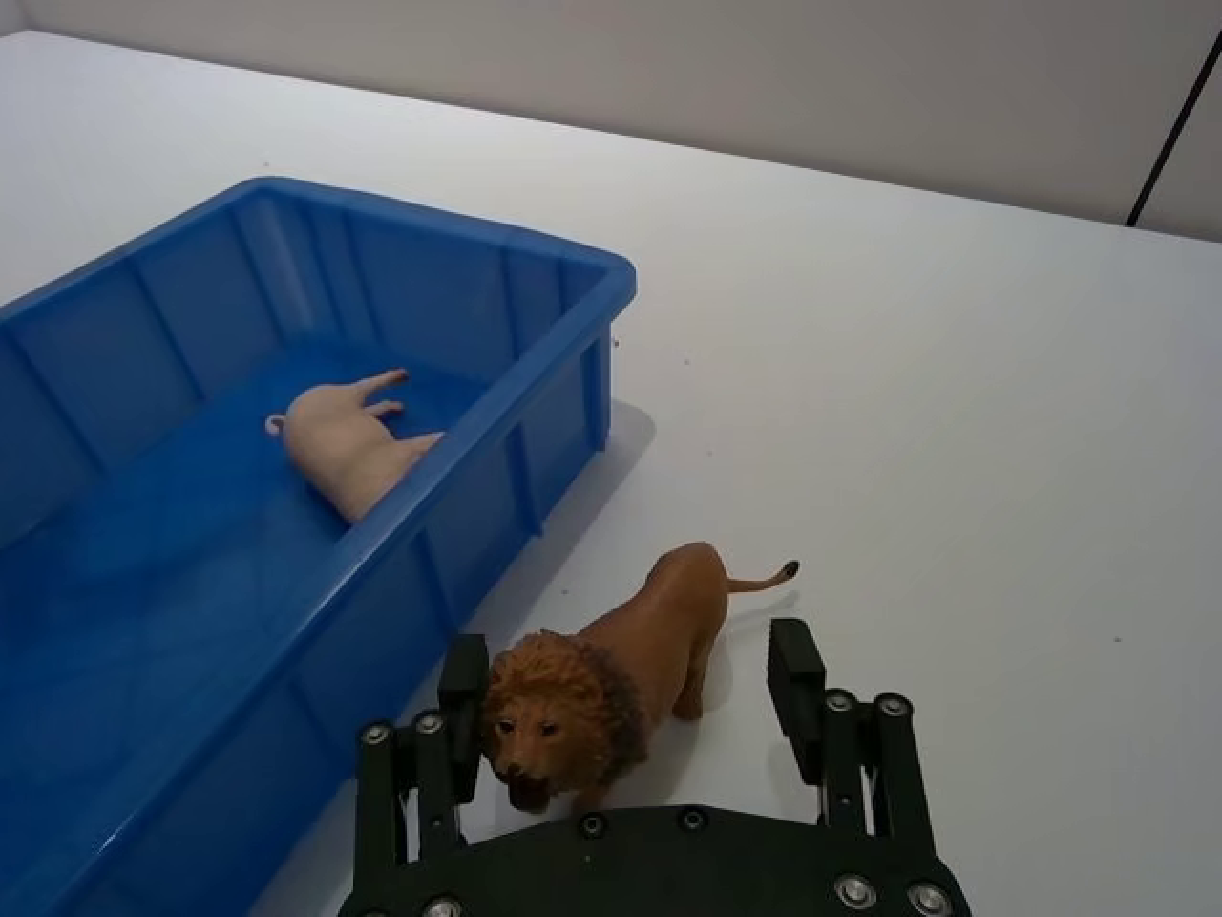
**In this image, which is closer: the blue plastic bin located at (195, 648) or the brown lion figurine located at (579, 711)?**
The brown lion figurine.

